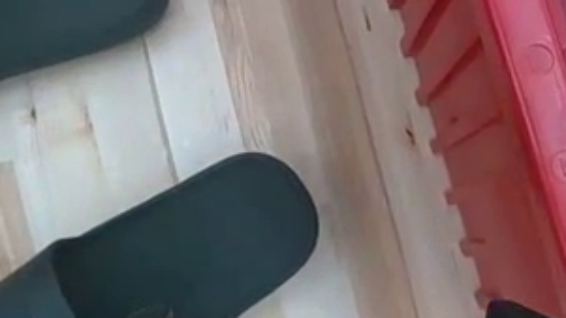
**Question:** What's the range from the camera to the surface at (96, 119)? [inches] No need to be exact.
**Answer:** 15

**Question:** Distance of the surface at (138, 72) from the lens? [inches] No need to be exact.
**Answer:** 15

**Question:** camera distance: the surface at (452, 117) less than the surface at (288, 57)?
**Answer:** yep

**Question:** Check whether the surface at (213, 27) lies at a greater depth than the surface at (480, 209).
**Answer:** yep

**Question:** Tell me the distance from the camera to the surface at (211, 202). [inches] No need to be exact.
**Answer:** 13

